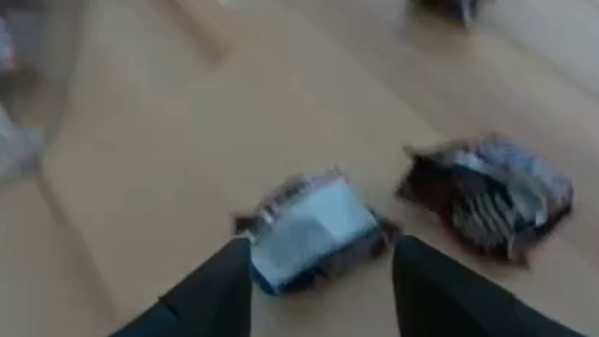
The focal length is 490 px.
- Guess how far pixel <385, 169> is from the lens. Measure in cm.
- about 15.6 centimeters
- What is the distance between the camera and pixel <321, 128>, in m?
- about 0.167 meters
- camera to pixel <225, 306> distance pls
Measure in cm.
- about 7.4 centimeters
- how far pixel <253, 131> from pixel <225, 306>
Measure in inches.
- about 3.9 inches
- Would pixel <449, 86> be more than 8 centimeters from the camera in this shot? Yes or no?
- yes
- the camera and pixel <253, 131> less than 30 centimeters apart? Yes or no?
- yes
